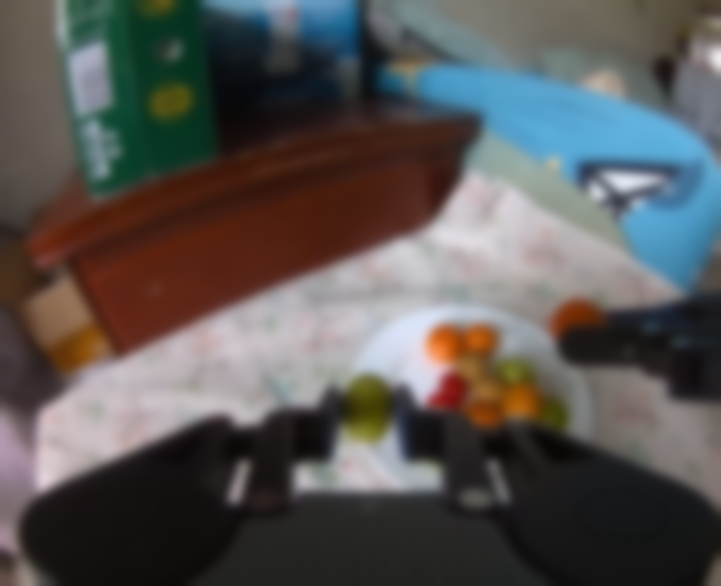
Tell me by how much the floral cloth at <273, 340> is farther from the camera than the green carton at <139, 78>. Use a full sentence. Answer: From the viewpoint, the floral cloth at <273, 340> is farther than the green carton at <139, 78> by approximately 14.2 centimeters.
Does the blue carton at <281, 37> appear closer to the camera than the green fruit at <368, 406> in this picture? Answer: No.
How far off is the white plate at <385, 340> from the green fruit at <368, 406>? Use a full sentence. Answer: The distance separating the green fruit at <368, 406> and the white plate at <385, 340> is roughly 18.0 centimeters.
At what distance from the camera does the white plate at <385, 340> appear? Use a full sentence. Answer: Along the camera's viewing axis, the white plate at <385, 340> is 31.6 centimeters out.
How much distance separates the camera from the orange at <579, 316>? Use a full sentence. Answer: The orange at <579, 316> sits 14.9 centimeters from the camera.
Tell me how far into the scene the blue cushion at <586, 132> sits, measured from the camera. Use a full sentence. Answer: As far as I can tell, the blue cushion at <586, 132> is 27.8 centimeters from the camera.
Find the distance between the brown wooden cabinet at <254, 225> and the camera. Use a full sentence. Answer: The camera sees the brown wooden cabinet at <254, 225> at a depth of 32.2 centimeters.
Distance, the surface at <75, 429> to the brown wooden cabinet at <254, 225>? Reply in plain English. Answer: Straight-line distance, the surface at <75, 429> to the brown wooden cabinet at <254, 225>: 26.8 centimeters.
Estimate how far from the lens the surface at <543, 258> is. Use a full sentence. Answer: In this image, the depth of the surface at <543, 258> is roughly 36.7 centimeters.
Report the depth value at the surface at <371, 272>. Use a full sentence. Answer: The surface at <371, 272> is at a depth of 41.2 centimeters.
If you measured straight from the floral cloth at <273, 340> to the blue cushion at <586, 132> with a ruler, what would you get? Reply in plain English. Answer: Straight-line distance, the floral cloth at <273, 340> to the blue cushion at <586, 132>: 36.9 centimeters.
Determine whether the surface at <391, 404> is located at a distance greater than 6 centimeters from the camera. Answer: Yes.
